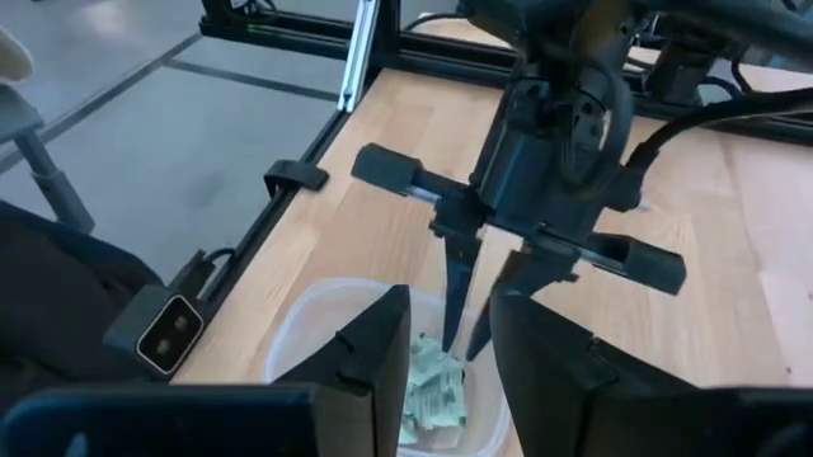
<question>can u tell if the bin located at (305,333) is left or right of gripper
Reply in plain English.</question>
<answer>Relative to the gripper, the bin located at (305,333) is on the left.</answer>
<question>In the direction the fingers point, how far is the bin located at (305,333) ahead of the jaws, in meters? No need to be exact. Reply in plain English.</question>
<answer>Along the gripper's pointing direction, the bin located at (305,333) lies ahead of the fingertips by 0.16 metres.</answer>
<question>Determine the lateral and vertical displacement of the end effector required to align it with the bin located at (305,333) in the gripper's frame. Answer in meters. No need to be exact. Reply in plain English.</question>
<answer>To line the gripper up with the bin located at (305,333) in its own frame, it should move 0.09 metres to the left and 0.12 metres down.</answer>
